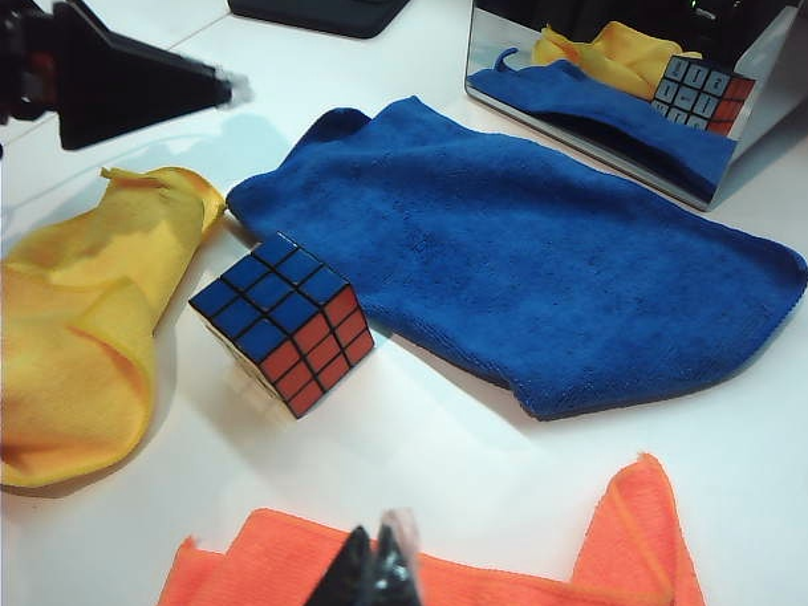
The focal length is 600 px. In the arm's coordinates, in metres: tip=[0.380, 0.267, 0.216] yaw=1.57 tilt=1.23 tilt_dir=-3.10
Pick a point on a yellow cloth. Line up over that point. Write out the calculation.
Yellow cloth: at (89, 281)
Spot straight below the gripper: below the picture
Offset right in the picture ~ -0.215 m
Offset up in the picture ~ 0.196 m
Picture right, in the arm's axes = (cos(yaw), sin(yaw)) = (cos(1.57), sin(1.57)) = (0.001, 1.000)
Picture up, in the arm's axes = (-sin(yaw), cos(yaw)) = (-1.000, 0.001)
Move = offset right * picture right + offset up * picture up = -0.215 * (0.001, 1.000) + 0.196 * (-1.000, 0.001) = (-0.196, -0.215) m
Target = tip + move = (0.380, 0.267) + (-0.196, -0.215) = (0.184, 0.052) m
Distance to move = sqrt((-0.196)**2 + (-0.215)**2) = 0.291 m
Already lined up (within 0.02 m)? 0.291 >= 0.02, so no
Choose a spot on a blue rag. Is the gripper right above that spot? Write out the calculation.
Blue rag: at (544, 272)
Spot straight below the gripper: below the picture
Offset right in the picture ~ 0.049 m
Offset up in the picture ~ 0.195 m
Picture right, in the arm's axes = (cos(yaw), sin(yaw)) = (cos(1.57), sin(1.57)) = (0.001, 1.000)
Picture up, in the arm's axes = (-sin(yaw), cos(yaw)) = (-1.000, 0.001)
Move = offset right * picture right + offset up * picture up = 0.049 * (0.001, 1.000) + 0.195 * (-1.000, 0.001) = (-0.195, 0.049) m
Target = tip + move = (0.380, 0.267) + (-0.195, 0.049) = (0.185, 0.316) m
Distance to move = sqrt((-0.195)**2 + 0.049**2) = 0.201 m
Lined up (within 0.02 m)? 0.201 >= 0.02, so no
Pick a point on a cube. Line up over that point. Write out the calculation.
Cube: at (284, 312)
Spot straight below the gripper: below the picture
Offset right in the picture ~ -0.076 m
Offset up in the picture ~ 0.138 m
Picture right, in the arm's axes = (cos(yaw), sin(yaw)) = (cos(1.57), sin(1.57)) = (0.001, 1.000)
Picture up, in the arm's axes = (-sin(yaw), cos(yaw)) = (-1.000, 0.001)
Move = offset right * picture right + offset up * picture up = -0.076 * (0.001, 1.000) + 0.138 * (-1.000, 0.001) = (-0.138, -0.076) m
Target = tip + move = (0.380, 0.267) + (-0.138, -0.076) = (0.242, 0.191) m
Distance to move = sqrt((-0.138)**2 + (-0.076)**2) = 0.158 m
Already lined up (within 0.02 m)? 0.158 >= 0.02, so no
